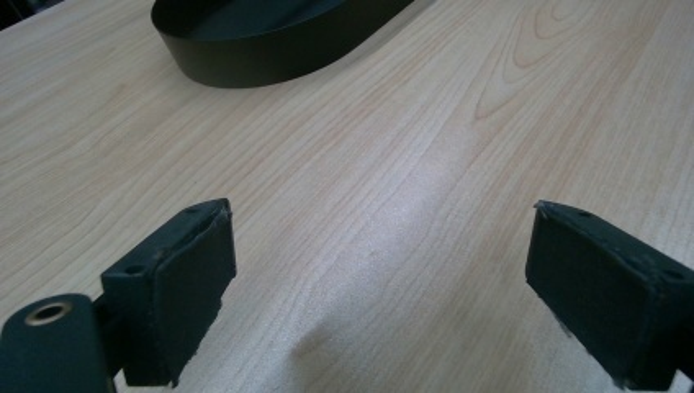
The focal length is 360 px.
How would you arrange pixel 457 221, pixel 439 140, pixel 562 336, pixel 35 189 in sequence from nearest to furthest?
pixel 562 336
pixel 457 221
pixel 439 140
pixel 35 189

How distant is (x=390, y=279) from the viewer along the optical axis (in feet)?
0.415

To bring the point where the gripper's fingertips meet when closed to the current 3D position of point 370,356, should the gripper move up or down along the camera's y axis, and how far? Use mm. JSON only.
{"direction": "down", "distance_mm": 43}

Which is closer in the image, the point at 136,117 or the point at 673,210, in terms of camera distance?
the point at 673,210

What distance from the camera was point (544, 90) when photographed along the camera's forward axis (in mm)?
170

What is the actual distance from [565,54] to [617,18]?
4.5 cm

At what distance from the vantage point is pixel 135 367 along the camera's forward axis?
6.7cm

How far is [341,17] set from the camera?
8.00 inches

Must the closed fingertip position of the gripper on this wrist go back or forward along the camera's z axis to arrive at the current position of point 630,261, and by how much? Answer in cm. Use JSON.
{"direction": "back", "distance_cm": 5.6}

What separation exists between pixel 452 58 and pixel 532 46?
0.043 metres

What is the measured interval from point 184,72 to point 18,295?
0.151 meters

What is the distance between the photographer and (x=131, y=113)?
22.0 cm

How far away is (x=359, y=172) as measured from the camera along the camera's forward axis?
15.9 cm

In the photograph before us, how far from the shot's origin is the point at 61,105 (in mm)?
241

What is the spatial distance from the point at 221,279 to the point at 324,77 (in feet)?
0.487

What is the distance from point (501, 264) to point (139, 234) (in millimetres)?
151

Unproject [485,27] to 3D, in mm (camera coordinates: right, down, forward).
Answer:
(83, -102, 212)

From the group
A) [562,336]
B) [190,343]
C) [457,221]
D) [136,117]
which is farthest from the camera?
[136,117]

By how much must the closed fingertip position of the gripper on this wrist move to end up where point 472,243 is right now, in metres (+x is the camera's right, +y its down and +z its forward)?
(0.036, 0.009, 0.016)

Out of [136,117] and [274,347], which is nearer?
[274,347]

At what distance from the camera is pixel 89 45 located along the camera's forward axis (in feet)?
0.975

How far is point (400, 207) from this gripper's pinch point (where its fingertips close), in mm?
33

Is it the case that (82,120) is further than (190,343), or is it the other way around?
(82,120)

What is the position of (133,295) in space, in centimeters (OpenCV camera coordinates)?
(-3.8, 1.8, 6.3)

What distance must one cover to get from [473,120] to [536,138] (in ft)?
0.092

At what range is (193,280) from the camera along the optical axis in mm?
77

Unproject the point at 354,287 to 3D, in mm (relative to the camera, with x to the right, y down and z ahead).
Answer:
(3, 32, 127)
